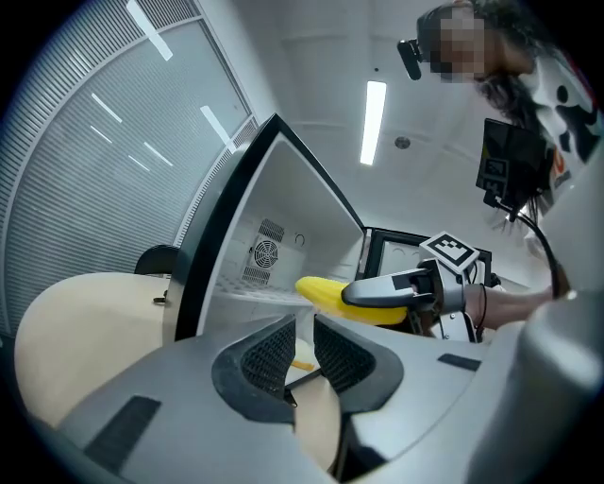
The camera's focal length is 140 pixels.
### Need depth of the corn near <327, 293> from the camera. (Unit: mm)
Relative to the camera, the corn near <327, 293> sits at a depth of 179 mm.

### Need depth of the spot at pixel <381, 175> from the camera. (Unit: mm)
Relative to the camera, the spot at pixel <381, 175> sits at a depth of 2620 mm.

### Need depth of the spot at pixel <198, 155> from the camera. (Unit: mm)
Relative to the camera, the spot at pixel <198, 155> sits at a depth of 842 mm.

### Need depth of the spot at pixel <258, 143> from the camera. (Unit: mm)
Relative to the camera, the spot at pixel <258, 143> sits at a depth of 151 mm.

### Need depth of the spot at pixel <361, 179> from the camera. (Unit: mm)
Relative to the camera, the spot at pixel <361, 179> sits at a depth of 2846 mm.

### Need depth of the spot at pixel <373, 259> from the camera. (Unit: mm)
Relative to the camera, the spot at pixel <373, 259> sits at a depth of 382 mm.

